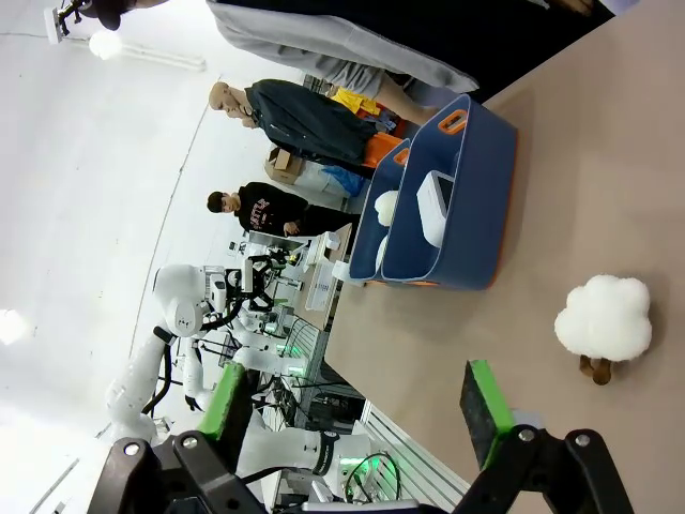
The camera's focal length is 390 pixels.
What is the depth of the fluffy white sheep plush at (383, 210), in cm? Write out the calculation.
True size ≈ 6.4 cm
Opposite edges: (381, 224), (387, 192)
Apparent size = √((387 − 381)² + (224 − 192)²) = 33 px
Distance from the camera = focal length × true size ÷ apparent size = 390 × 6.4 ÷ 33 = 75.6 cm
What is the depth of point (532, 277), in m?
0.422
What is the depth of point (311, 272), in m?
2.839
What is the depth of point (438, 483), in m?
0.673
